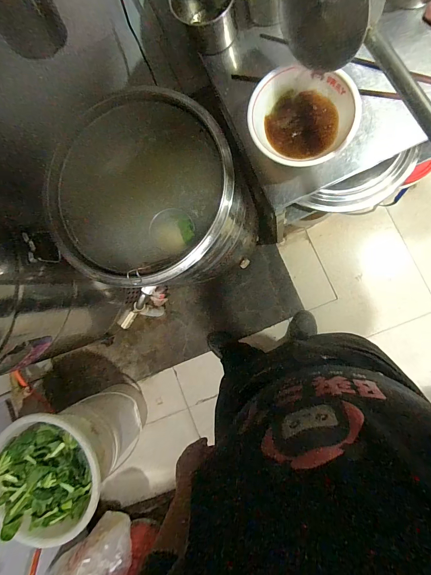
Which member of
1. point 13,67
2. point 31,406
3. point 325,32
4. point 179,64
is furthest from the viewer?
point 31,406

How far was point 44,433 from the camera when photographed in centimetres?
113.2

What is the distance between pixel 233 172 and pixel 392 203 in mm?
868

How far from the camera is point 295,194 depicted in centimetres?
60.9

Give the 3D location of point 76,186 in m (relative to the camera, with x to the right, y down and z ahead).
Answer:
(-0.373, -0.278, 0.810)

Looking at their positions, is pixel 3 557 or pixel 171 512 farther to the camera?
pixel 3 557

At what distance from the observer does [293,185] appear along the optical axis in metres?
0.603

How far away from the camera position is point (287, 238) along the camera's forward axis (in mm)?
1357

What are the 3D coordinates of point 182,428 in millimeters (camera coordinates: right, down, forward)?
(-150, 641, 1515)

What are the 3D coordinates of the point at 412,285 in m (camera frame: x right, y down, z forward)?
(0.846, -0.014, 1.262)

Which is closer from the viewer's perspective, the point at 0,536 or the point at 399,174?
the point at 399,174

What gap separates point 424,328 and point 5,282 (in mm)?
1471

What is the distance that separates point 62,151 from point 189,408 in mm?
1198

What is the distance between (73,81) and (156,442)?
149.9 centimetres

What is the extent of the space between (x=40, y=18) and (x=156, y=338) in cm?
122.2

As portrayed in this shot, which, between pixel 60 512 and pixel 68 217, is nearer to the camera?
pixel 68 217

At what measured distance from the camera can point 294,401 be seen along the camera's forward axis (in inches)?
13.67

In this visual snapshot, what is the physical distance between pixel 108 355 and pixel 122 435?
36.0 centimetres

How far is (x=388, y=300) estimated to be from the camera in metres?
1.282

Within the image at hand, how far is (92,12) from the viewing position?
0.703 metres

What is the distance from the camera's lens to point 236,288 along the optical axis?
142.1cm

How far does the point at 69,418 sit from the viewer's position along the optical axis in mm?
1112

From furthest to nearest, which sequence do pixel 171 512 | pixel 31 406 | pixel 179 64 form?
1. pixel 31 406
2. pixel 179 64
3. pixel 171 512
